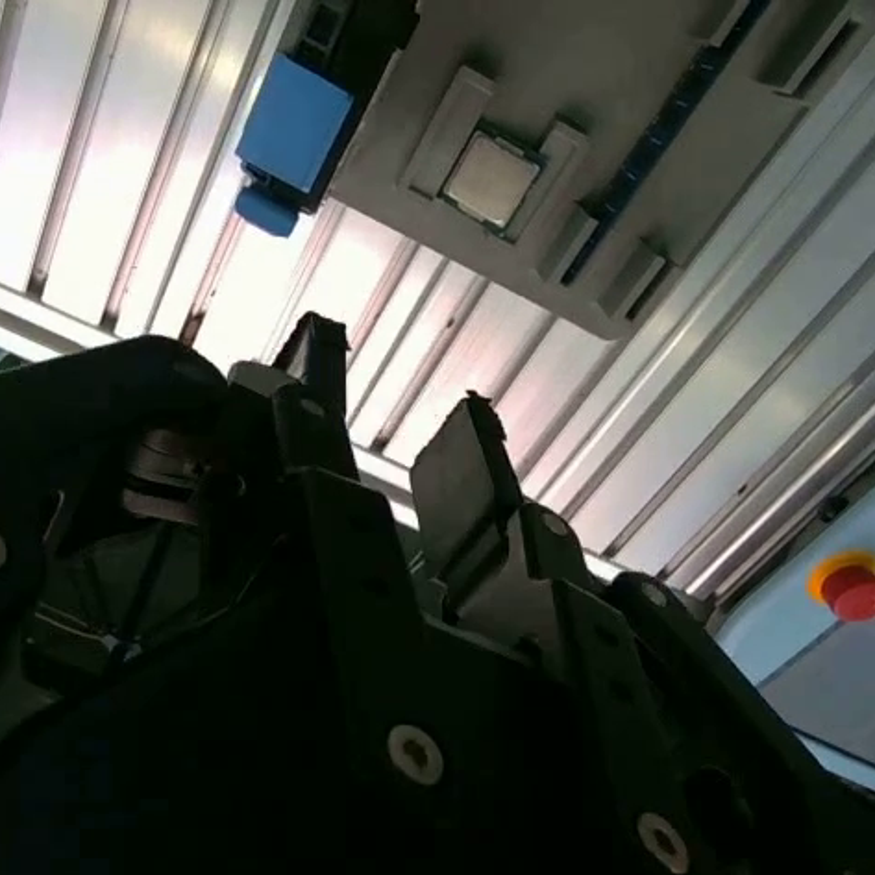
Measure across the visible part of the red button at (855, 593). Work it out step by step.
Physical size ~ 2.9 cm
Edge pixels: (855, 566), (855, 620)
Size in the image = 620 - 566 = 54 px
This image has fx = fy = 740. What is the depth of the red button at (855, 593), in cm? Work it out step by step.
Depth = focal length * physical size / size in the image = 740 * 2.9 / 54 = 39.7 cm
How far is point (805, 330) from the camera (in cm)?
36.7
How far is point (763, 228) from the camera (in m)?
0.342
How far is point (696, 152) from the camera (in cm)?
31.8
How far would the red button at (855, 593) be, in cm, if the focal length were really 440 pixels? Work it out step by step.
Depth = focal length * physical size / size in the image = 440 * 2.9 / 54 = 23.6 cm
